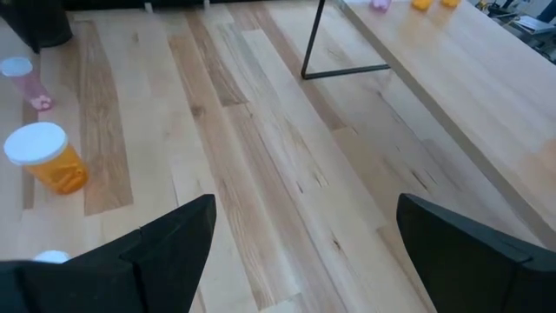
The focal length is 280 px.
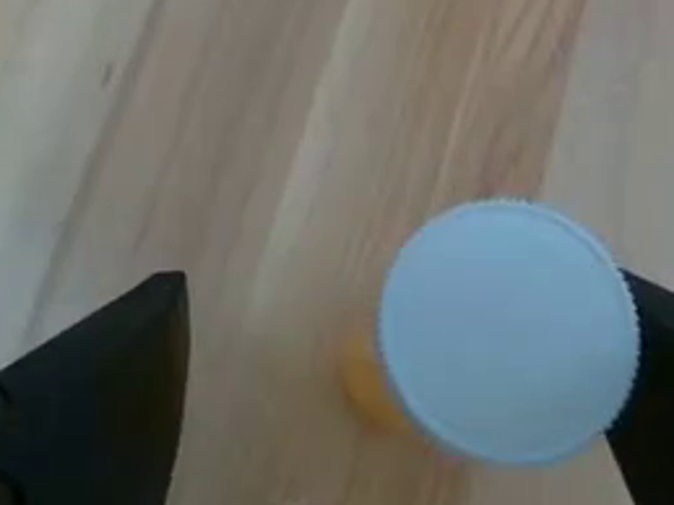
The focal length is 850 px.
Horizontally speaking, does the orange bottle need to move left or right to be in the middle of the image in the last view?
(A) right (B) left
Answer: B
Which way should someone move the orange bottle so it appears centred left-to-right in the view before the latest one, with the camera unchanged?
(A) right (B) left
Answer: A
